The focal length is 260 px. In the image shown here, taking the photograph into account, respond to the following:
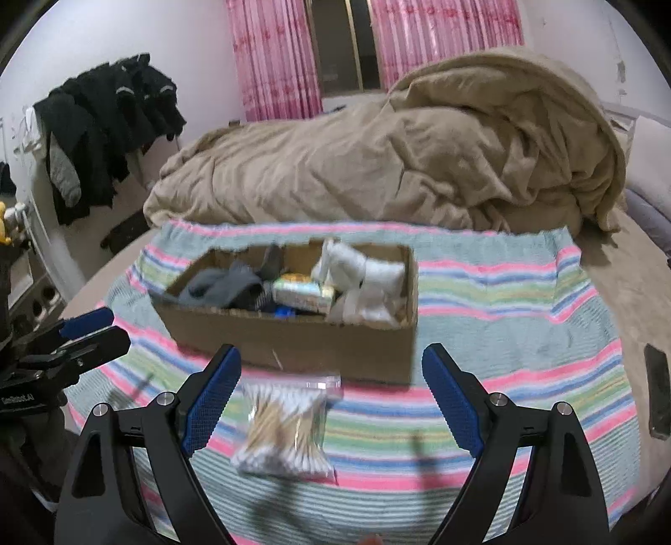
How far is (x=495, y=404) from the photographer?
6.4 cm

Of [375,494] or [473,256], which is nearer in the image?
[375,494]

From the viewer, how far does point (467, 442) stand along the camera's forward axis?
2.42 inches

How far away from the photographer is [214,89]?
78.04 inches

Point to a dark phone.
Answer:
(659, 390)

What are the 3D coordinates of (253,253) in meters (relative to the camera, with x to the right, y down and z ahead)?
(-0.094, -0.027, 0.304)

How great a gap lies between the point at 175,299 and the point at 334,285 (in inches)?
6.15

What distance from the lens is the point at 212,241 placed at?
45.5 centimetres

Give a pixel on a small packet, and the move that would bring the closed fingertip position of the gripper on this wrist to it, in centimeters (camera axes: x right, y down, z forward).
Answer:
[302,291], offset (-3.0, -2.0, 12.8)

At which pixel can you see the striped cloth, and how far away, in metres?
(503, 302), 0.270 metres

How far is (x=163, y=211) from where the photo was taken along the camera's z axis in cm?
68.0

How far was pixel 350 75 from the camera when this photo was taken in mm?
2142

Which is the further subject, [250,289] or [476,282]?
[476,282]

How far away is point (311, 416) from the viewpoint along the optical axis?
0.168 meters

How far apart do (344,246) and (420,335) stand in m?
0.115

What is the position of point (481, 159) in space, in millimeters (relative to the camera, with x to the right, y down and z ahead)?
(233, -179, 323)

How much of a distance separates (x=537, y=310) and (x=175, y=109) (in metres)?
2.062

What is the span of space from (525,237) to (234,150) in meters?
0.703

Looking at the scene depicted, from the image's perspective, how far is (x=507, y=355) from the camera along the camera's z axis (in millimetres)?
193

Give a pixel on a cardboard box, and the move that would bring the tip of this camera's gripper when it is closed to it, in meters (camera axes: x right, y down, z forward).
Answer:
(294, 340), offset (-0.029, 0.012, 0.057)

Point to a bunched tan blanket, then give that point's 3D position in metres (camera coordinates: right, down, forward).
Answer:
(399, 159), at (0.108, -0.184, 0.376)

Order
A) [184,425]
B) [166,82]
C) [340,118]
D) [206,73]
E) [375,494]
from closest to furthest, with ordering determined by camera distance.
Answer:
[184,425] → [375,494] → [340,118] → [166,82] → [206,73]
